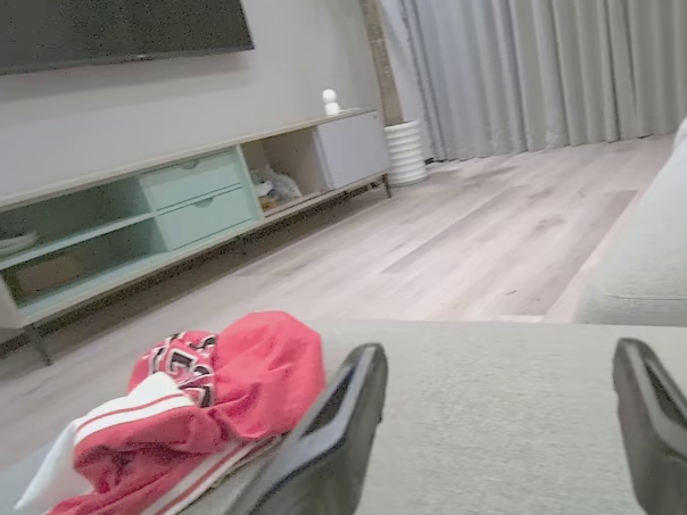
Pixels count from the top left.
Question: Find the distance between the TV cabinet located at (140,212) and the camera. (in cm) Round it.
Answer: 229 cm.

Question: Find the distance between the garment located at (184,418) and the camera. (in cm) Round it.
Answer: 35 cm.

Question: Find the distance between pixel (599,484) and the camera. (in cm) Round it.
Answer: 24 cm.

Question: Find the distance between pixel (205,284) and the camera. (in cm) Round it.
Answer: 244 cm.

